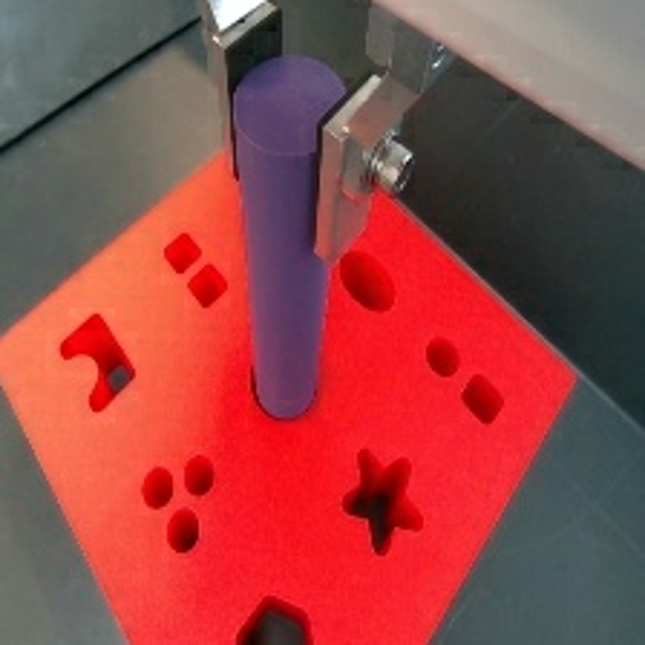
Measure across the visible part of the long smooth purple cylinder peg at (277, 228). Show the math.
Actual span ≈ 13.0 cm
Edges: (262, 406), (292, 56)
Span in the image = √((292 - 262)² + (406 - 56)²) = 351 px
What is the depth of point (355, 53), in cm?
36.2
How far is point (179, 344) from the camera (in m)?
0.246
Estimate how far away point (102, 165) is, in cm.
36.6
